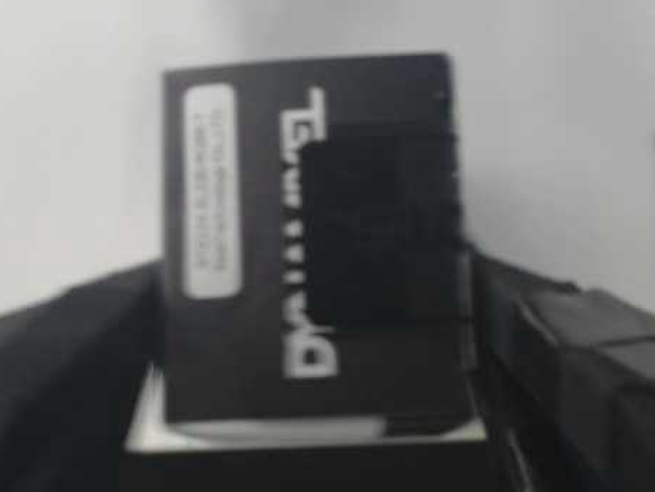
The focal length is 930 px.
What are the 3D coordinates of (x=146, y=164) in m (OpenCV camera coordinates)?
(-0.041, -0.019, 0.209)

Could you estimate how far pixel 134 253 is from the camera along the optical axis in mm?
205

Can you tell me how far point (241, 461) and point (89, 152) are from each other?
0.077m

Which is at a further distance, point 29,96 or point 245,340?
point 29,96

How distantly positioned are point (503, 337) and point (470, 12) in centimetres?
10.7

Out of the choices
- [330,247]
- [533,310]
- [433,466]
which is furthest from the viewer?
[433,466]

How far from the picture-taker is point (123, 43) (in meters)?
0.216

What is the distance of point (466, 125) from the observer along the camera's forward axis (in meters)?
0.207

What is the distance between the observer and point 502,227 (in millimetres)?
202

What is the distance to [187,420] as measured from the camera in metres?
0.133

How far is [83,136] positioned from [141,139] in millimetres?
14

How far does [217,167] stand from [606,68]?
4.15 inches

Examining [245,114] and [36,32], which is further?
[36,32]

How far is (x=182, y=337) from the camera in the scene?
0.136m

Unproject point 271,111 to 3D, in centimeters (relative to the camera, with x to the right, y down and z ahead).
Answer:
(-0.9, -2.1, 14.4)

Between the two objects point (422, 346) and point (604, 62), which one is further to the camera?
point (604, 62)

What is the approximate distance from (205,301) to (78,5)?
0.368 ft

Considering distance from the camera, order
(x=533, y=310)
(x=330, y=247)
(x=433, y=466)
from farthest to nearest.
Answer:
(x=433, y=466) → (x=330, y=247) → (x=533, y=310)

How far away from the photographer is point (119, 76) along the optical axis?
214 millimetres

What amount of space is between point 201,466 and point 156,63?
92 mm

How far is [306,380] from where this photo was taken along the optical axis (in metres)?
0.133

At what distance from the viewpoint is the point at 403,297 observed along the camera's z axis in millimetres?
136

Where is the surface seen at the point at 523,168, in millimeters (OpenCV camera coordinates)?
(42, -17, 204)
